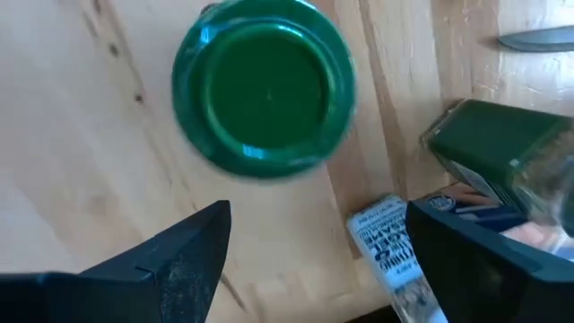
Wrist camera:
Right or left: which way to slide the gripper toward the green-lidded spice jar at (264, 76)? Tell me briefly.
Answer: The lateral correction needed for the green-lidded spice jar at (264, 76) is to the left.
